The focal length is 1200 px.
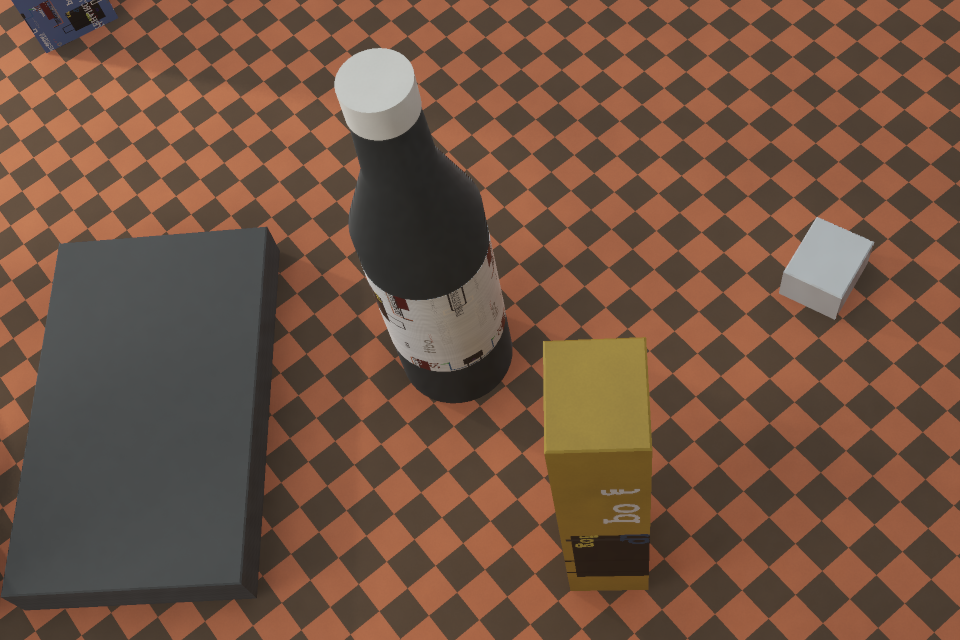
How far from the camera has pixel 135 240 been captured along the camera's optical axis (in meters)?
0.670

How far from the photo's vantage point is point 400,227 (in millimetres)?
493

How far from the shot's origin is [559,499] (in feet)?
1.506

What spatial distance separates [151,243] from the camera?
0.668m

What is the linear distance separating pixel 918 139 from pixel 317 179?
0.345 m

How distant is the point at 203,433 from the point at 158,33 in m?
0.304

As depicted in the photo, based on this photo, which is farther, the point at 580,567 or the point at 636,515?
the point at 580,567

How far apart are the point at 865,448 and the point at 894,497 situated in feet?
0.091

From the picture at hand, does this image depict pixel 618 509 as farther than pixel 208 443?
No

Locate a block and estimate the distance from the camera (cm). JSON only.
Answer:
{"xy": [825, 267], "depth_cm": 61.6}

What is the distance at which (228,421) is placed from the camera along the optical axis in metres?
0.611

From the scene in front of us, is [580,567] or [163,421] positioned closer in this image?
[580,567]

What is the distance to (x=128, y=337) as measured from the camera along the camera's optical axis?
25.25 inches

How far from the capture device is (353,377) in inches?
25.44

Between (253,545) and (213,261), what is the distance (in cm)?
16.1

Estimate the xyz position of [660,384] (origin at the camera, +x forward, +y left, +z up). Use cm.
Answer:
(62.3, -9.4, -3.4)

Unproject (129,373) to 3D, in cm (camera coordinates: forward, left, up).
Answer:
(63.1, 18.5, -2.8)

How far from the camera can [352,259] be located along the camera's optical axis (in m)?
0.681
